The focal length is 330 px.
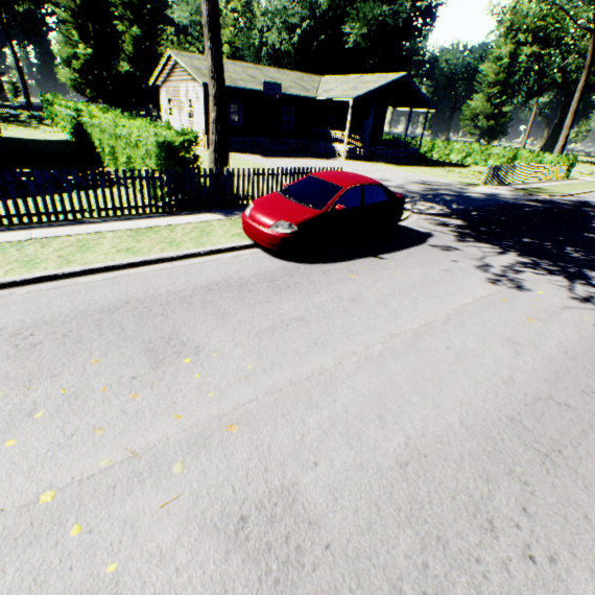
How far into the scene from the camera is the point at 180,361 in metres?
4.37

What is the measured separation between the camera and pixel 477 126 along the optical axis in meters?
76.1

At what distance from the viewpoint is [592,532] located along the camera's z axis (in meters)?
2.96

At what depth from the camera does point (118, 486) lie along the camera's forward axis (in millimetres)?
2915

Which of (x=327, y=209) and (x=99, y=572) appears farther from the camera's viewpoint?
(x=327, y=209)

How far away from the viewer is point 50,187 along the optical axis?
819 centimetres

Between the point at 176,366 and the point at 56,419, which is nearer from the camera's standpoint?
the point at 56,419

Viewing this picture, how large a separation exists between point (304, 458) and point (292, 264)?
4822 millimetres

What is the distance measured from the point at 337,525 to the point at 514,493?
1.75m

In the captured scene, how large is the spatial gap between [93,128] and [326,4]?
123ft

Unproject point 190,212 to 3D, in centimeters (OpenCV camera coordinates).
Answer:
(-328, -261, 1013)

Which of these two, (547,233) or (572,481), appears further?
(547,233)

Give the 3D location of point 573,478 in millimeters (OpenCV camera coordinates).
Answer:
(2749, 1801, 3401)

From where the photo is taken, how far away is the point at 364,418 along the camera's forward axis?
3.83 meters

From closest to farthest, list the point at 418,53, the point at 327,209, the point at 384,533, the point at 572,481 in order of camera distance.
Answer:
the point at 384,533
the point at 572,481
the point at 327,209
the point at 418,53

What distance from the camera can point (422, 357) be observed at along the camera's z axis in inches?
193

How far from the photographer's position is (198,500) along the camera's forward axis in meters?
2.88

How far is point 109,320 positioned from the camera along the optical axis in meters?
5.03

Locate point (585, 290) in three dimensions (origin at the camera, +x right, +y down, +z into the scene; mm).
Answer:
(6500, -163, 7624)

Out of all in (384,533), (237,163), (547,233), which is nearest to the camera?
(384,533)

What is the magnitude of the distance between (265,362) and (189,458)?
5.18 ft

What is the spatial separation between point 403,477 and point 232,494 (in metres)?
1.60

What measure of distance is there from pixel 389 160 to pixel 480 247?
22.5 metres
